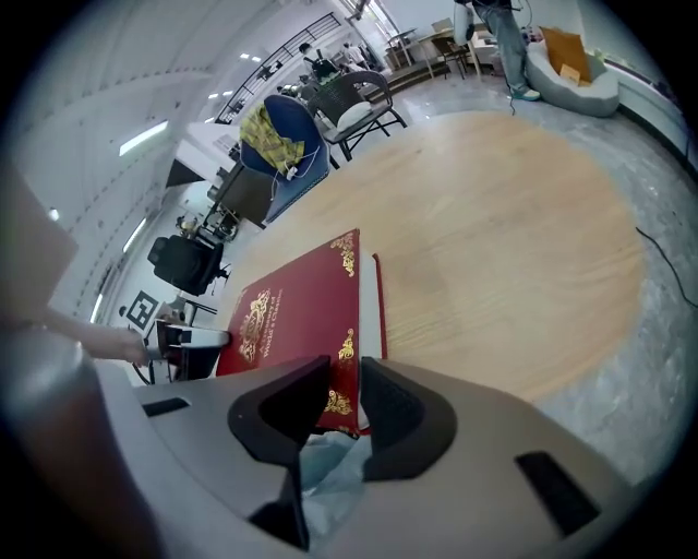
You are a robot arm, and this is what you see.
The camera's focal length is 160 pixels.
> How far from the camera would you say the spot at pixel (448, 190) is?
17.9 centimetres.
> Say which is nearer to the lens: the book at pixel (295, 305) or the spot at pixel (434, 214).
The book at pixel (295, 305).
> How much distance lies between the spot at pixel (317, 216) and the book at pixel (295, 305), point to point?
24.5 centimetres.
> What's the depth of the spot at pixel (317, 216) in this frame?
33.8 centimetres.
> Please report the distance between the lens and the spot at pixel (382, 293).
17.9 centimetres.
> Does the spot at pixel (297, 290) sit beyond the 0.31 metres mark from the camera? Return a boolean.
False
